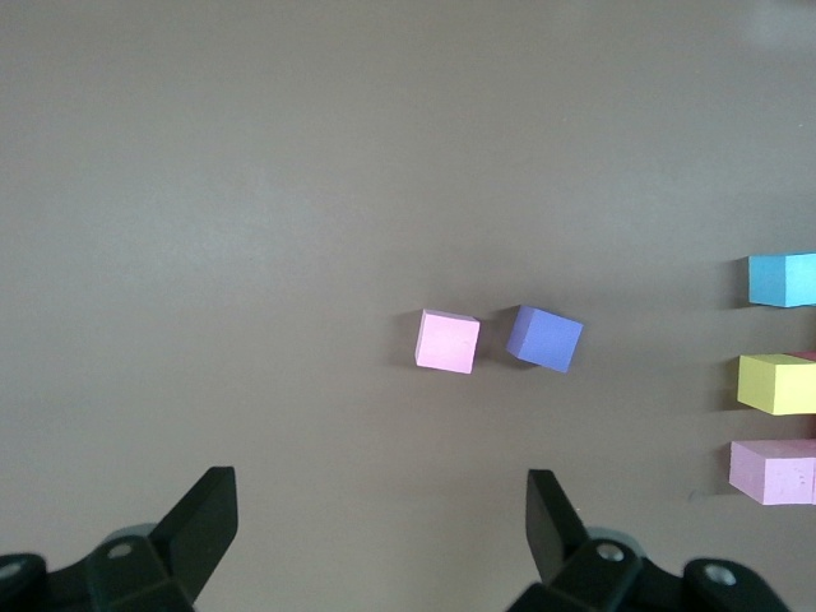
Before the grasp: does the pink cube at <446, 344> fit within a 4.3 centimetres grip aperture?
No
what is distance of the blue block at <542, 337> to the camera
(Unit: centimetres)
56.6 centimetres
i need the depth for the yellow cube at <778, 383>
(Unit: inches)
22.9 inches
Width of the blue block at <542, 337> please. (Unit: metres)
0.075 metres
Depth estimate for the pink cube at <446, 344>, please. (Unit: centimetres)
56.0 centimetres
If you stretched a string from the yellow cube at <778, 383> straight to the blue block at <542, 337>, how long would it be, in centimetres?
29.2 centimetres
